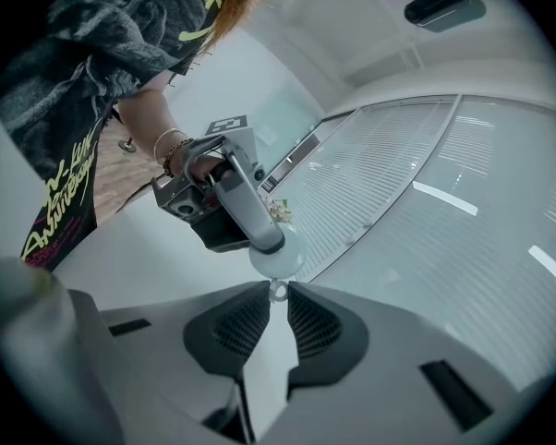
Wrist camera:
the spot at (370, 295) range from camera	36 centimetres.
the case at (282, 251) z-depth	12 centimetres.
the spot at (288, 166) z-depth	222 centimetres.
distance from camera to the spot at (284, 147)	209 centimetres.
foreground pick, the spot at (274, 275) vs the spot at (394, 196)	The spot at (274, 275).
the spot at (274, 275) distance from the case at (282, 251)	2 centimetres.
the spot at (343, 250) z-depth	51 centimetres.
